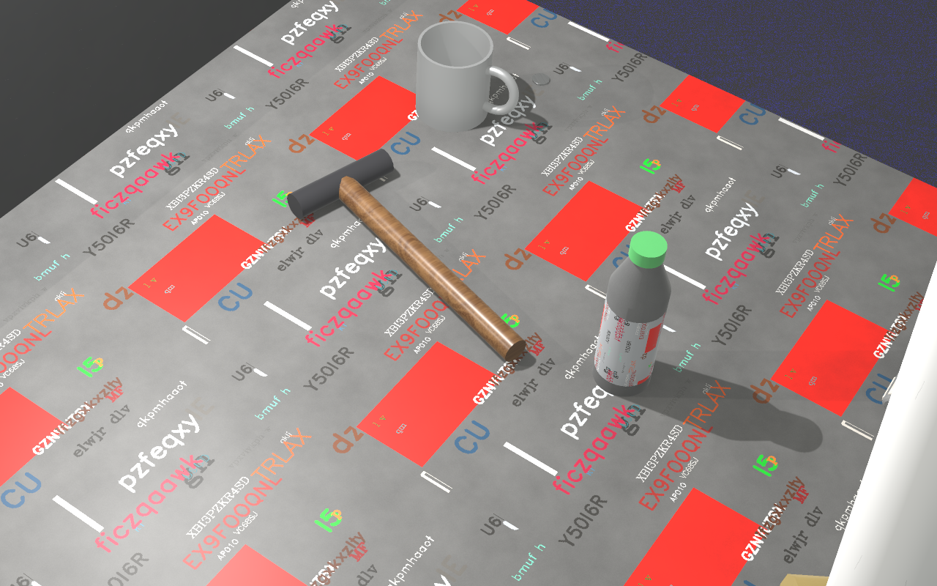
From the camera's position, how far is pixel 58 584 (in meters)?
1.121

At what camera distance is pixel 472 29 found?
1482 millimetres

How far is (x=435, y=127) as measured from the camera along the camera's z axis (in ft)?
4.906

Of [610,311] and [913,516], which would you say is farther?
[610,311]

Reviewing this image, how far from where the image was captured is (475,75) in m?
1.447

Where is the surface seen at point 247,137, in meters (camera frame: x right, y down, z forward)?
(-0.226, -0.160, 1.473)

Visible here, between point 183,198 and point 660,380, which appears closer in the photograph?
point 660,380

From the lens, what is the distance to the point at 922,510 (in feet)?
2.580

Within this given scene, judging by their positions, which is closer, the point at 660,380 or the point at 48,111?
the point at 660,380

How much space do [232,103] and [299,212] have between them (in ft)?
0.618

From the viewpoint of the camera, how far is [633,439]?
1.244m

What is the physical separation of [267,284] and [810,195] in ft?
1.826

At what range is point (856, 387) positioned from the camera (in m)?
1.296

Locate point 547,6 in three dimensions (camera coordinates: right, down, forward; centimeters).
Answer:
(15.1, -54.8, 275.3)

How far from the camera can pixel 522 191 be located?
4.731ft

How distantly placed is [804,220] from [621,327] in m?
0.323

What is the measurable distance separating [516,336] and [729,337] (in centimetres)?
20.4
